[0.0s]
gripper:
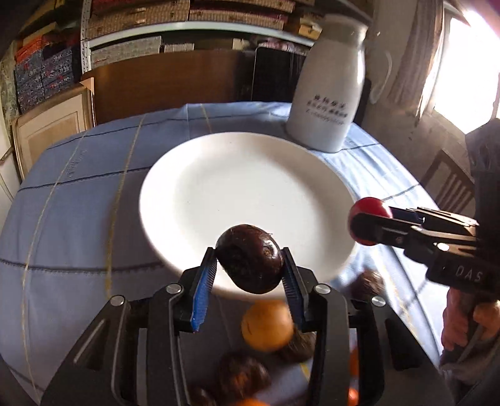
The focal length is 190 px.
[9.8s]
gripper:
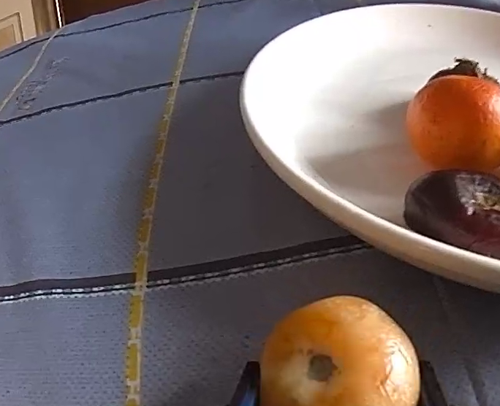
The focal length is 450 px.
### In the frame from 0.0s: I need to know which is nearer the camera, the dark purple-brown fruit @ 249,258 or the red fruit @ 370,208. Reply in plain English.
The dark purple-brown fruit.

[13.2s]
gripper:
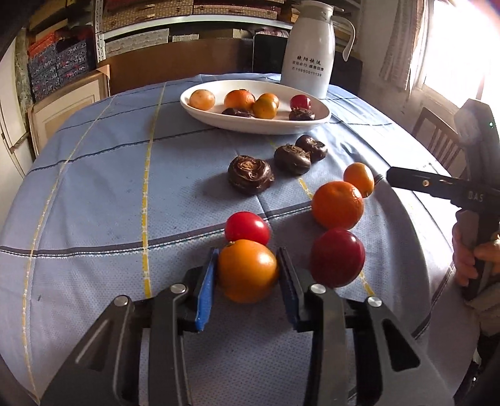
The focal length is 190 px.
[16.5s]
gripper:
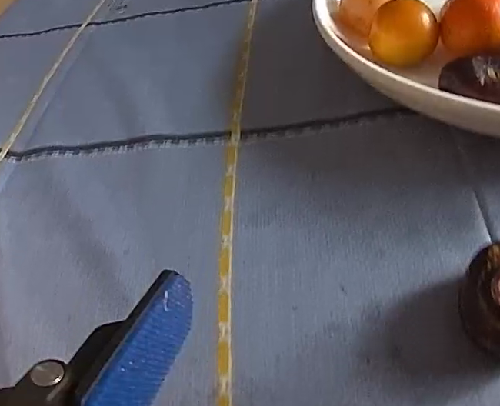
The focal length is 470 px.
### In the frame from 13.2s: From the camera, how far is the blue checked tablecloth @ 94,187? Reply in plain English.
Around 17.0 centimetres.

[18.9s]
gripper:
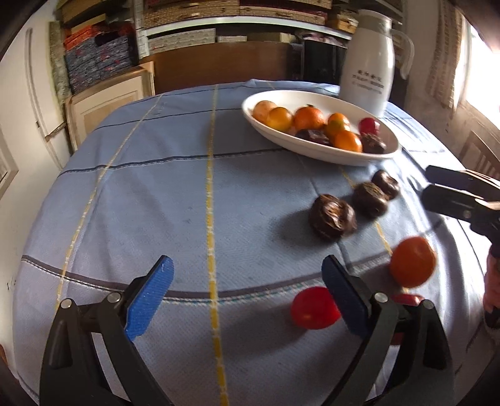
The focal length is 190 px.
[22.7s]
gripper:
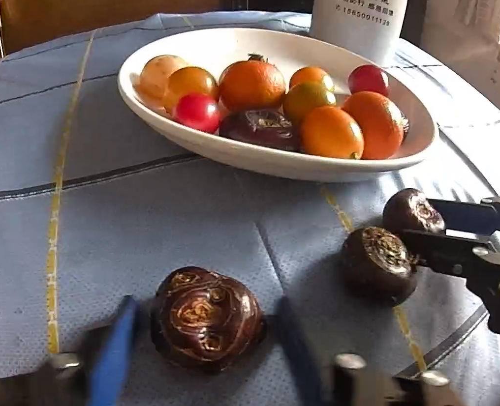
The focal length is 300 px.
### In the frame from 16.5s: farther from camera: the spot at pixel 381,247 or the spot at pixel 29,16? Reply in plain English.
Probably the spot at pixel 29,16.

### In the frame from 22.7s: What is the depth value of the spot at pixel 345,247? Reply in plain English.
I'd say 14.0 centimetres.

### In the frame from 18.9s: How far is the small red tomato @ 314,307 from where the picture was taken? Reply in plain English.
Roughly 9.7 centimetres.

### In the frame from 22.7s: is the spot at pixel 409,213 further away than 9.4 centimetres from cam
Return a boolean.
true

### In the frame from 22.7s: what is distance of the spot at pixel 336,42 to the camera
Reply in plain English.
Roughly 38.3 centimetres.

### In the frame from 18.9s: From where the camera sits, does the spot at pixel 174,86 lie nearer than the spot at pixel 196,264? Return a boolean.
false

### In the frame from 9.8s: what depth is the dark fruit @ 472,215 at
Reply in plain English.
Around 13.0 centimetres.

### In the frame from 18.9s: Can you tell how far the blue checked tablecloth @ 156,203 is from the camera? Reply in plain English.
It's 17.9 centimetres away.

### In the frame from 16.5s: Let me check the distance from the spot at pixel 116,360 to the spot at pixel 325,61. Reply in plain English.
About 23.0 centimetres.

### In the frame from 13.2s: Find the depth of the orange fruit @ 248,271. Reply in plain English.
Roughly 9.5 centimetres from the viewpoint.

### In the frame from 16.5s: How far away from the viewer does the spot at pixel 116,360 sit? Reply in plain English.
The spot at pixel 116,360 sits about 8.7 centimetres away.

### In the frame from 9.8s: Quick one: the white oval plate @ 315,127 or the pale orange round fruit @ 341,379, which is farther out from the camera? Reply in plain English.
It's the white oval plate.

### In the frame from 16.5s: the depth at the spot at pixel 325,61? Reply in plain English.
Looks like 27.3 centimetres.

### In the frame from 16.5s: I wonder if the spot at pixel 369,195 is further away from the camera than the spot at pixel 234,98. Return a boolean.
false

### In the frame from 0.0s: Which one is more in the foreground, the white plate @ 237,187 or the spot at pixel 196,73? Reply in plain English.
The white plate @ 237,187 is in front.

